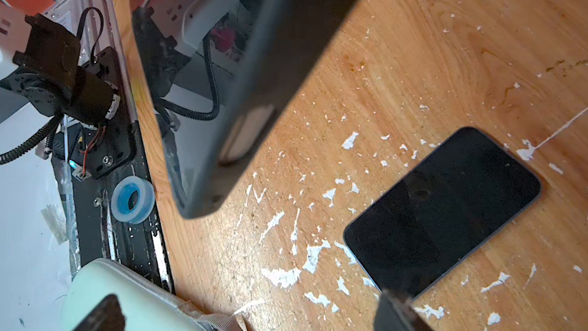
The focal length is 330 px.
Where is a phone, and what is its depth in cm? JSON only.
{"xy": [469, 188], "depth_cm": 27.2}
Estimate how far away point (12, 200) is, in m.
0.50
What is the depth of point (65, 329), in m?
0.33
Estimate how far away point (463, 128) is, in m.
0.29
